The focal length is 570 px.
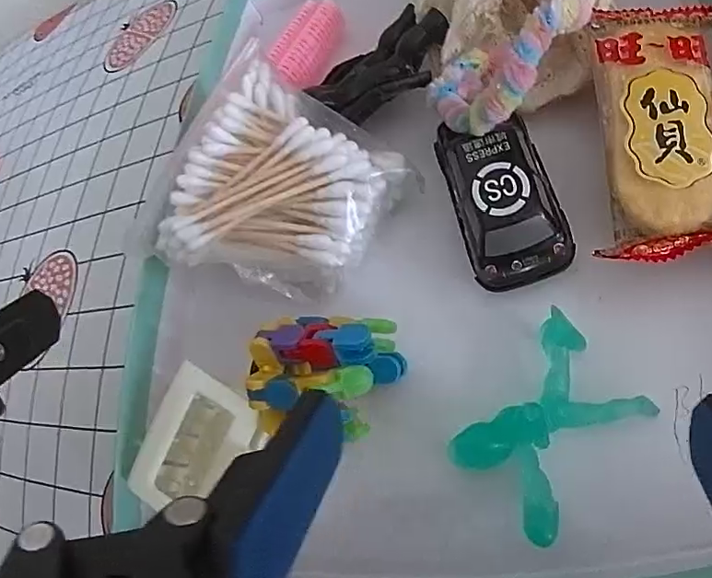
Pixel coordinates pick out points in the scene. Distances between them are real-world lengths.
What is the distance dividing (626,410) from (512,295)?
1.94 inches

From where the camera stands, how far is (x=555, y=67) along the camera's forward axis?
173mm

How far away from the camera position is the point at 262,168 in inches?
6.91

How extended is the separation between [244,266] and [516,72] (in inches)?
4.11

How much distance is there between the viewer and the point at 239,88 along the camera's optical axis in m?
0.18

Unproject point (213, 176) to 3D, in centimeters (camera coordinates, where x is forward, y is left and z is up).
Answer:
(17.8, 4.7, 3.5)

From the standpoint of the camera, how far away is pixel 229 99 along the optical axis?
0.590 ft

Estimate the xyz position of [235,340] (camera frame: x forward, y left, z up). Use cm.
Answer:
(20.1, 4.4, -1.8)

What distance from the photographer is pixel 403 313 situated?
0.588ft

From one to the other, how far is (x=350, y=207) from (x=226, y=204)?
0.04m

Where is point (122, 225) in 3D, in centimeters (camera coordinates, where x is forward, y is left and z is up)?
(25.8, 11.5, 2.8)

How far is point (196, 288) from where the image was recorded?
8.56 inches

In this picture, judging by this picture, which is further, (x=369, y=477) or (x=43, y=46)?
(x=43, y=46)

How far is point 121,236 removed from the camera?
254 millimetres

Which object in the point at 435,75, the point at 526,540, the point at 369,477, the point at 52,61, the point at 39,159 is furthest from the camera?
the point at 52,61

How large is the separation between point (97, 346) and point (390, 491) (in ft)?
0.48

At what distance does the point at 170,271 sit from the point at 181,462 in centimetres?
8.6

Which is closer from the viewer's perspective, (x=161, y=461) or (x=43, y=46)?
(x=161, y=461)

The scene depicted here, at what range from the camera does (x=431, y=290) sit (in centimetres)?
17.8

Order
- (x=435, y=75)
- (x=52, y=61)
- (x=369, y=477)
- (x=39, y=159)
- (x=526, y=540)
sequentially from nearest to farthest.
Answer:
(x=526, y=540) → (x=369, y=477) → (x=435, y=75) → (x=39, y=159) → (x=52, y=61)

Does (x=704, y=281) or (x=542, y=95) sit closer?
(x=704, y=281)

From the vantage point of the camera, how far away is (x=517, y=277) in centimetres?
16.0

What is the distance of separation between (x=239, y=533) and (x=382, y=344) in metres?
0.10
